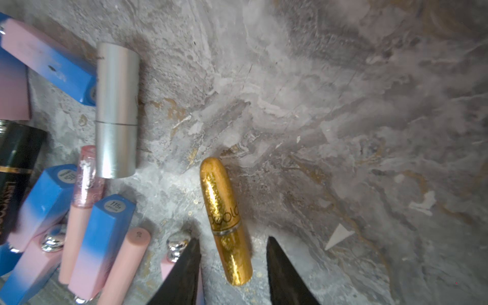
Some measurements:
(1) How long is the gold lipstick please?
A. 7.3cm
B. 3.3cm
C. 4.9cm
D. 10.9cm
Solution: A. 7.3cm
(2) For the log: distance between the tabletop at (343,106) and the gold lipstick at (224,219)?
A. 4.6cm
B. 9.0cm
Solution: B. 9.0cm
(3) Please work out how wide the gold lipstick is. Measure in centimeters.
Solution: 1.8cm
